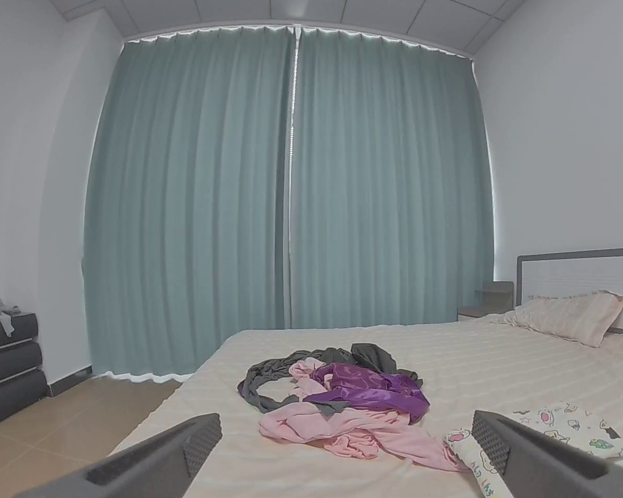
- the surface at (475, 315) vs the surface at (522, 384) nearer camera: The surface at (522, 384).
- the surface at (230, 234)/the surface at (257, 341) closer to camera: The surface at (257, 341).
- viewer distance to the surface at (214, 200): 1.88 meters.
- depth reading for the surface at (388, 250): 1.92 meters.
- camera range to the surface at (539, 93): 1.41 meters.
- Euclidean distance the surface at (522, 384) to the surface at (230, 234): 1.80 meters.
